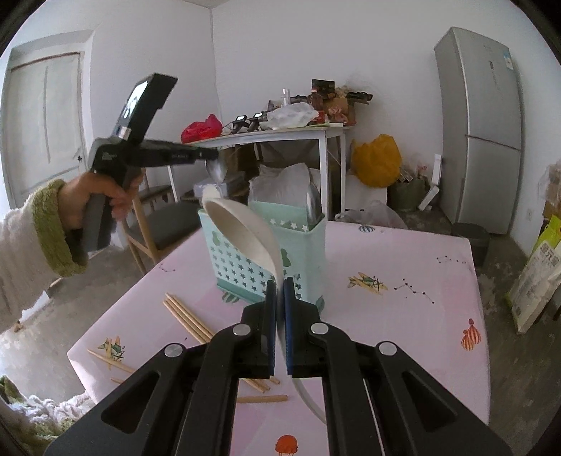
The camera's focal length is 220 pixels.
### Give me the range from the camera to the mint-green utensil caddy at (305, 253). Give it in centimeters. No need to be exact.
approximately 23 centimeters

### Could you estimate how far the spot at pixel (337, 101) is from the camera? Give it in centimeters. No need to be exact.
approximately 159 centimeters

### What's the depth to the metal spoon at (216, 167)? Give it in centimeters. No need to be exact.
approximately 30 centimeters

